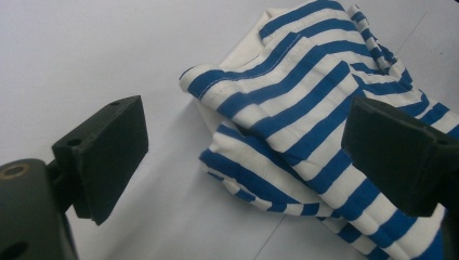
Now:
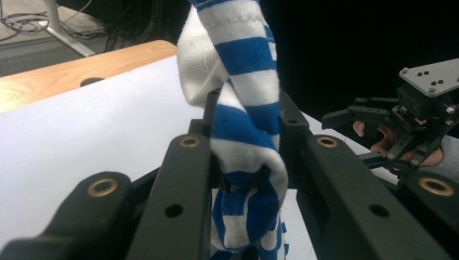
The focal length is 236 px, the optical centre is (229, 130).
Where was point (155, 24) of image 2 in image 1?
out of view
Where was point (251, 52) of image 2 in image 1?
moved
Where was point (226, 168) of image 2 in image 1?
moved
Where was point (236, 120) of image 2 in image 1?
moved
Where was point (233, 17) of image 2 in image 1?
moved
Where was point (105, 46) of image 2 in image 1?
out of view
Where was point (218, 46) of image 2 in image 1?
moved
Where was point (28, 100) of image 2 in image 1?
out of view
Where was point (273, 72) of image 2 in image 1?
moved
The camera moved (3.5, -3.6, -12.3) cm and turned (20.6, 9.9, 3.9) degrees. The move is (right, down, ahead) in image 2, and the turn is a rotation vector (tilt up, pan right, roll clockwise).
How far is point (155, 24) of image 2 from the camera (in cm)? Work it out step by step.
Match in image 1: out of view, so can't triangulate
Depth by eye ~ 144.6 cm
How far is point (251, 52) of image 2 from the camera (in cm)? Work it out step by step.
Match in image 1: it moved, so can't triangulate
Depth by eye ~ 7.4 cm
